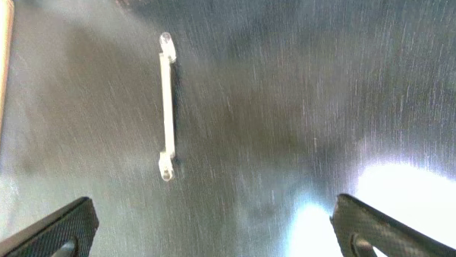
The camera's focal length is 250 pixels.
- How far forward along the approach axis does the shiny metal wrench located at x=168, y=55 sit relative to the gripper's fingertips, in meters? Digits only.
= 0.305
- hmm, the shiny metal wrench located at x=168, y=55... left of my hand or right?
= left
